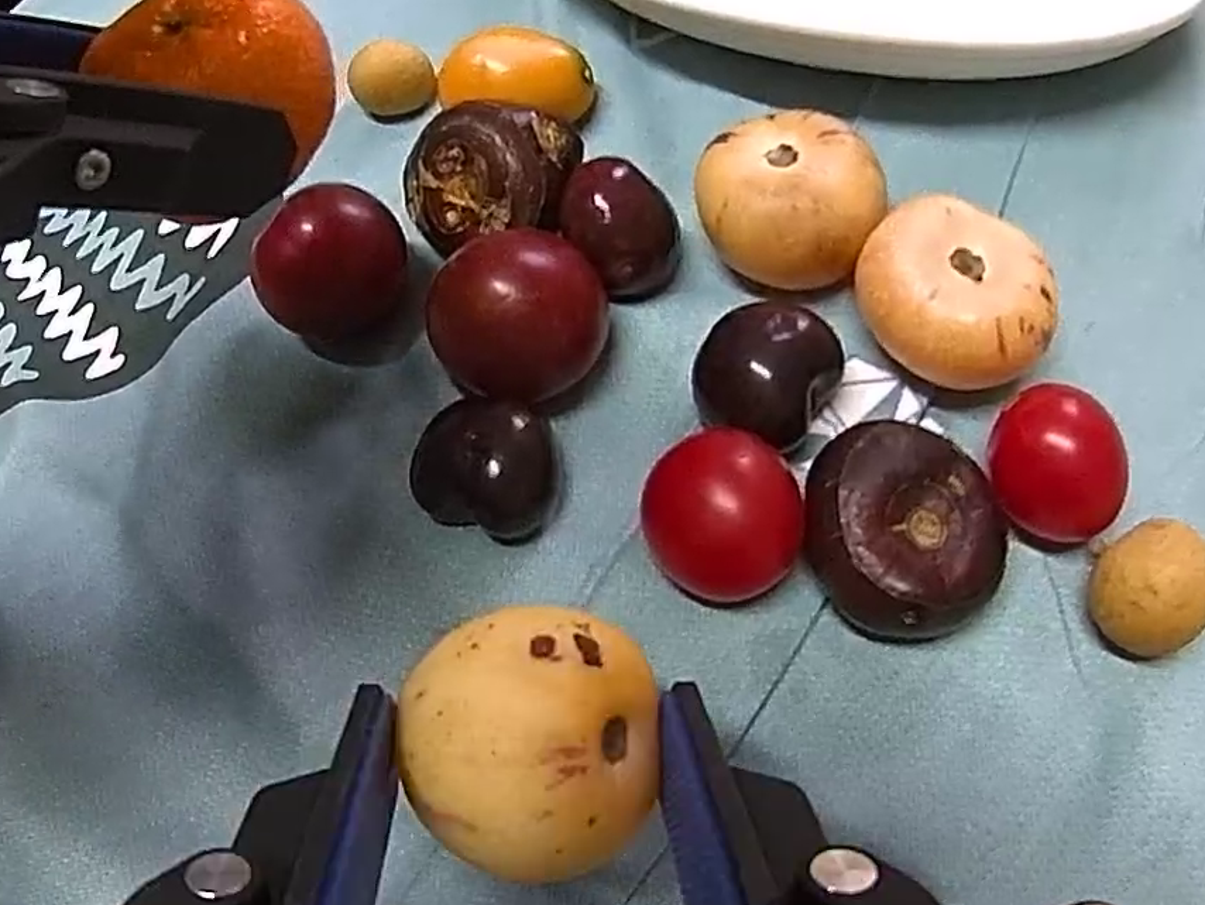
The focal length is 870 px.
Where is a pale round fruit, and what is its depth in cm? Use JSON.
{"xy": [525, 724], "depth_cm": 10.4}
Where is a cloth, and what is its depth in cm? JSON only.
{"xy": [69, 565], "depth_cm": 20.9}
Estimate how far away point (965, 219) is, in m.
0.17
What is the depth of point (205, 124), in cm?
11.0
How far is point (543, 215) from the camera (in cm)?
20.1
